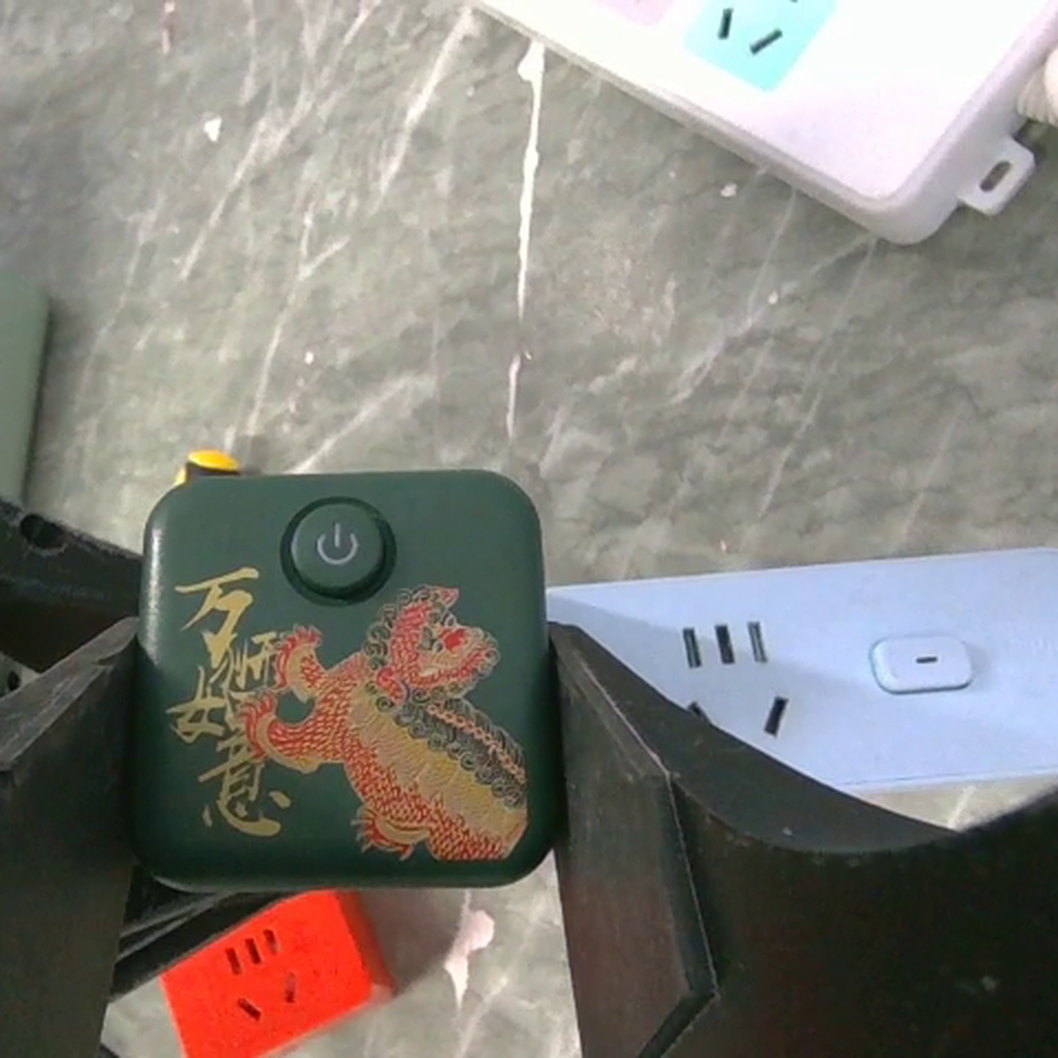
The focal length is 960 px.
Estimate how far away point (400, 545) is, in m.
0.131
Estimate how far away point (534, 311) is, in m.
0.313
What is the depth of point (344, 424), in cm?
36.8
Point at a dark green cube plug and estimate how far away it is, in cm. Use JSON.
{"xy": [340, 684], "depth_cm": 12.6}
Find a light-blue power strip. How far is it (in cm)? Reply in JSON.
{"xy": [851, 662], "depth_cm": 17.0}
